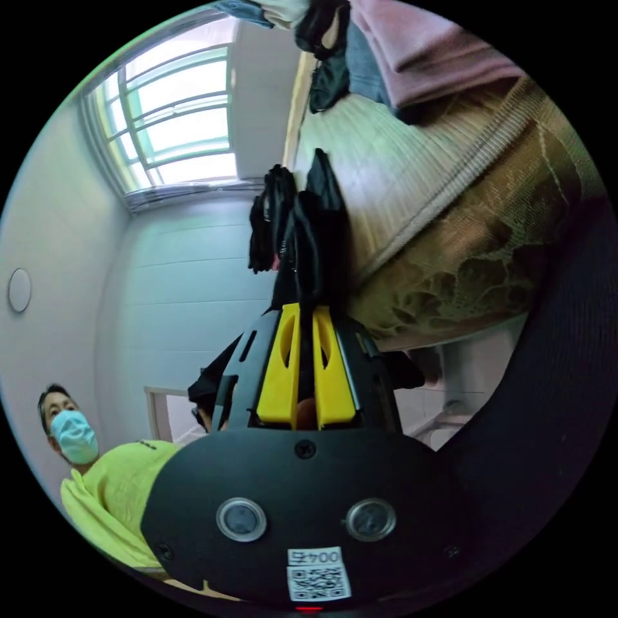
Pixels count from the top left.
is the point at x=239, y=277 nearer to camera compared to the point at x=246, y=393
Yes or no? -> No.
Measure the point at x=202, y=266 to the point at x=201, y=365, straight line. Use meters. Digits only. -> 1.12
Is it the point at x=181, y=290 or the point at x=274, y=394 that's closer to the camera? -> point at x=274, y=394
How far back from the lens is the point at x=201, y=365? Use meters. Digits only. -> 1.59
